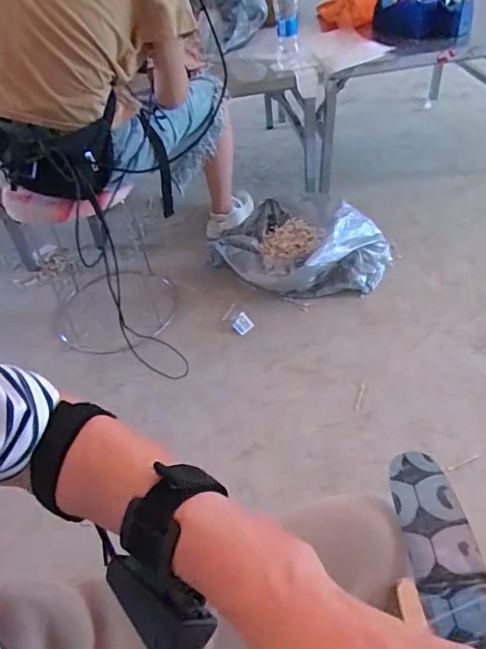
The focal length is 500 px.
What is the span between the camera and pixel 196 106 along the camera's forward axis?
3.938ft

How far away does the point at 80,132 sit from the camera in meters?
0.94

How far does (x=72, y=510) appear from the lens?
311 mm

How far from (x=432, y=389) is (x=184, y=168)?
848 millimetres

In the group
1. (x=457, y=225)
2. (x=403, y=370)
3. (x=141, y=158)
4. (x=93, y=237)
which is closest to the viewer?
(x=141, y=158)

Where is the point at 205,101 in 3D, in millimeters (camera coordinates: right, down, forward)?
(-90, -539, 1202)

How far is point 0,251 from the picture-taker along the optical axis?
61.65 inches

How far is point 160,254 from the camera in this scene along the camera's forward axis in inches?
60.77

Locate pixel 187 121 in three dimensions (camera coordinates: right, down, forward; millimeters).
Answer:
(-135, -496, 1216)

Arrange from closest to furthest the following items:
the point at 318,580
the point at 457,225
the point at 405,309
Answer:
1. the point at 318,580
2. the point at 405,309
3. the point at 457,225

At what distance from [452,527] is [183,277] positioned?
1.16m

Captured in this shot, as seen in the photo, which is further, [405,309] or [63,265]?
[63,265]

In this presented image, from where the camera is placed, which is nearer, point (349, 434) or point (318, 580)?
point (318, 580)

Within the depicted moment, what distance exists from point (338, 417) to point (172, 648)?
920 millimetres

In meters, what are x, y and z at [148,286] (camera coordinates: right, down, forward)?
(-0.288, -0.116, 1.513)

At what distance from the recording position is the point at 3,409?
287 mm

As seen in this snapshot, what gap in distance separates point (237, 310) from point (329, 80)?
0.70 metres

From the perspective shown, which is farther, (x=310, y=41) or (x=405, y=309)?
(x=310, y=41)

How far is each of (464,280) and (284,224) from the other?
54.8 centimetres

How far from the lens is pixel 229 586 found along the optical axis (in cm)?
23.5

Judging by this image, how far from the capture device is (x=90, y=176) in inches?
37.75

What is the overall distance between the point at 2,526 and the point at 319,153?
4.495ft

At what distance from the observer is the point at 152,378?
1.23m
